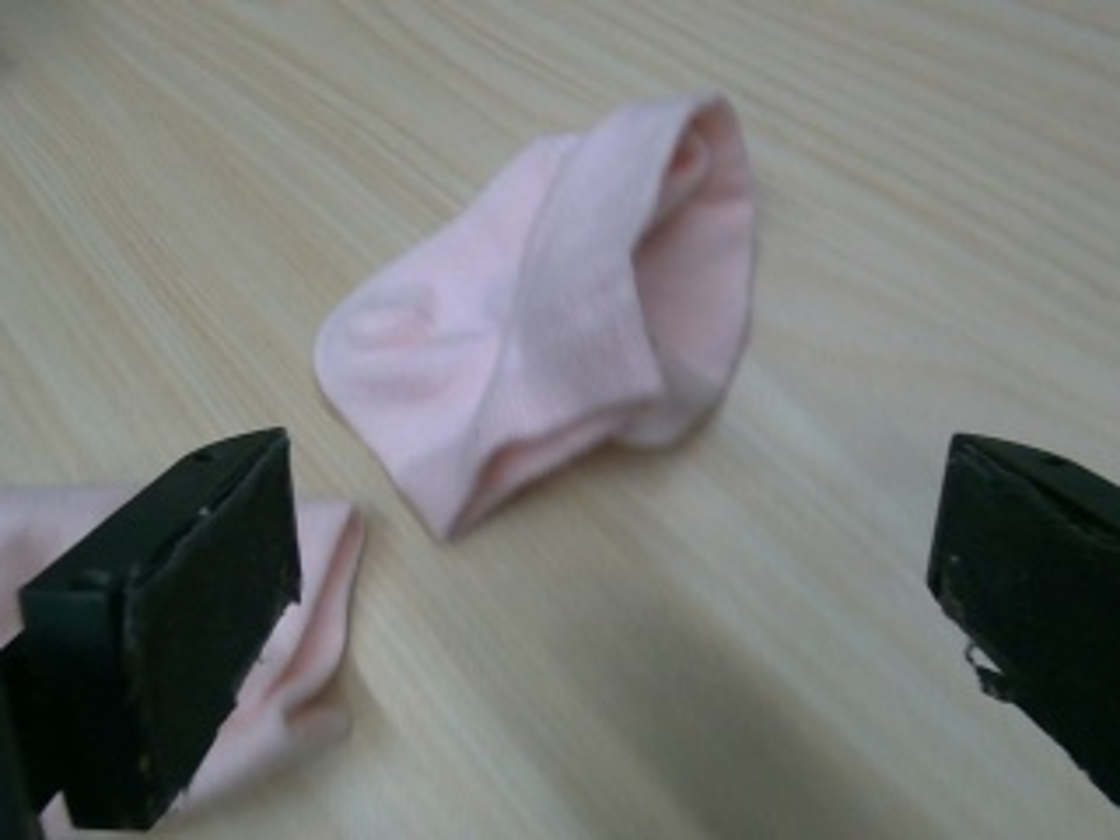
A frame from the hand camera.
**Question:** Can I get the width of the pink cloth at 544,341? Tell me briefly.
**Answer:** Approximately 11 centimeters.

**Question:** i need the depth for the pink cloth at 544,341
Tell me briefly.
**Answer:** Roughly 15 centimeters.

